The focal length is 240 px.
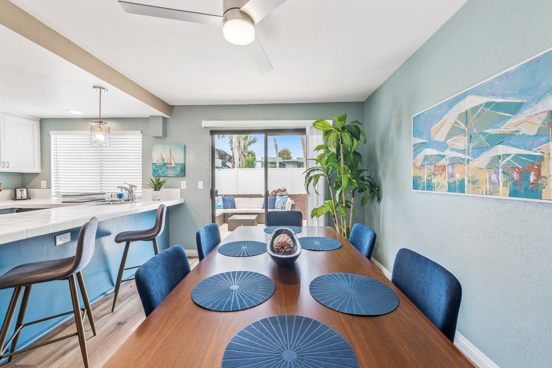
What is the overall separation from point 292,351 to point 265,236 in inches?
50.4

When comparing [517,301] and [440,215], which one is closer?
[517,301]

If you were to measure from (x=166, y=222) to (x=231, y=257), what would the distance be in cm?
267

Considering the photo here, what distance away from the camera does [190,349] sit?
665 millimetres

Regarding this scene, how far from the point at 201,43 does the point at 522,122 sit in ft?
7.41

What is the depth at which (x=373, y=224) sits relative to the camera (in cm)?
330

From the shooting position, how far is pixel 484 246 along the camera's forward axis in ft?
4.87

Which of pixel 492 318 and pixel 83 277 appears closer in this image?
pixel 492 318

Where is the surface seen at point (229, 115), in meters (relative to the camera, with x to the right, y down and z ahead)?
(-0.72, -1.08, 3.71)

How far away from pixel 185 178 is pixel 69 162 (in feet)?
6.48

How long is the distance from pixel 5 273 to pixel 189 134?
266 centimetres

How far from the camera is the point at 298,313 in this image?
84 centimetres

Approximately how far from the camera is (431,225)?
2004 mm

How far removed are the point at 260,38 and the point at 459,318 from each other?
2.65 meters

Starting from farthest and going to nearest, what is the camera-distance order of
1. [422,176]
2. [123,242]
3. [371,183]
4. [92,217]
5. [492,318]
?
[371,183] > [123,242] > [422,176] > [92,217] > [492,318]

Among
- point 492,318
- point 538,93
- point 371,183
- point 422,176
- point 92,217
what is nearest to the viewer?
point 538,93

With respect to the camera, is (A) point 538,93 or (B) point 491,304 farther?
(B) point 491,304

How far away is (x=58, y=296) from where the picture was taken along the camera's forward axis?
193cm

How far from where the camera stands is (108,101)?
3.03 metres

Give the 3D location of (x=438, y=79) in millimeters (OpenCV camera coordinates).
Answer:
(1290, -828, 1881)

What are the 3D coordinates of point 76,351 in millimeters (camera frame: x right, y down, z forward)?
(-1423, 1200, 1695)

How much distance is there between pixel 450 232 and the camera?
5.85ft

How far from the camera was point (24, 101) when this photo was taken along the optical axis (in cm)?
295
